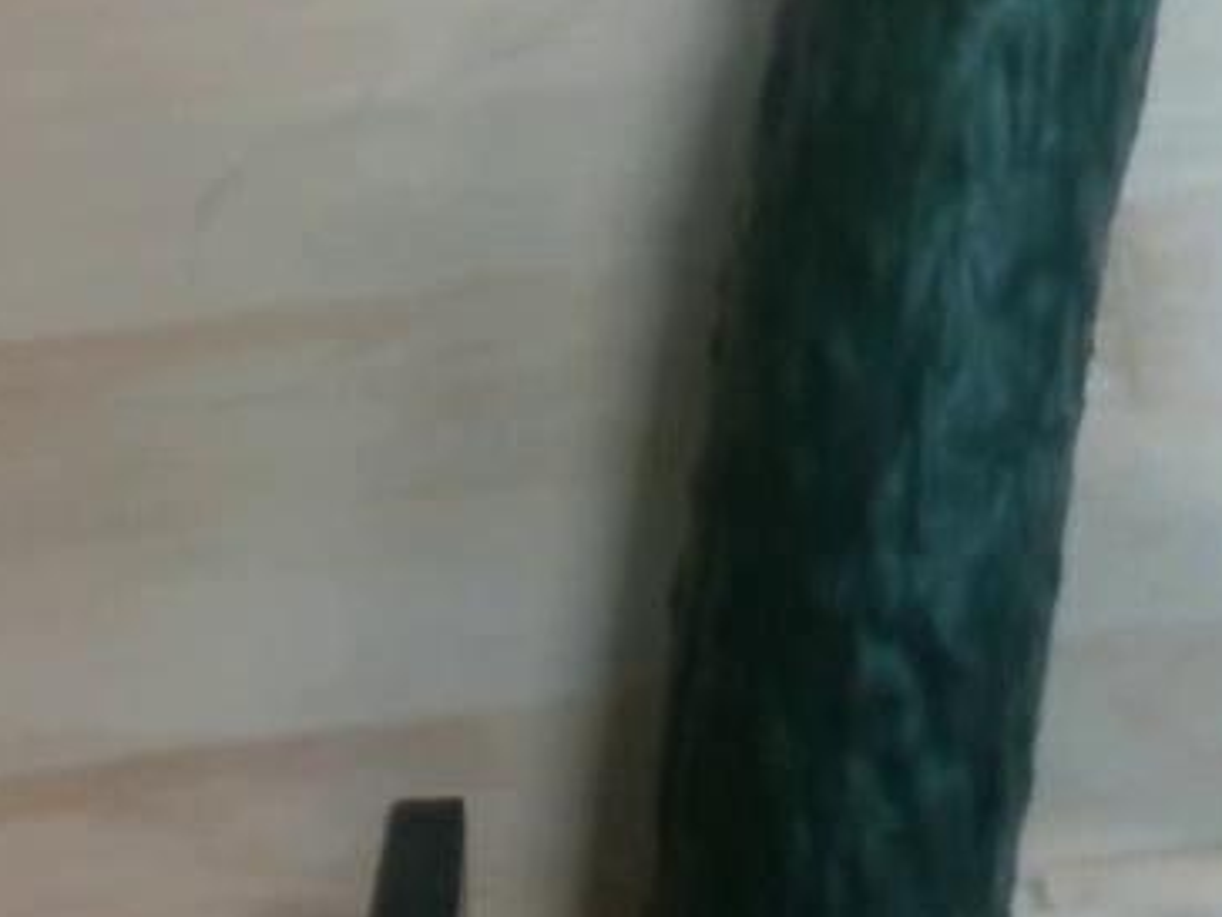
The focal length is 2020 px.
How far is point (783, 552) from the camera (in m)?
0.189
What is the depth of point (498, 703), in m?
0.223
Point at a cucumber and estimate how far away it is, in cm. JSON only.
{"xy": [955, 78], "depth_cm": 19.0}
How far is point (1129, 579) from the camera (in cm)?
22.6
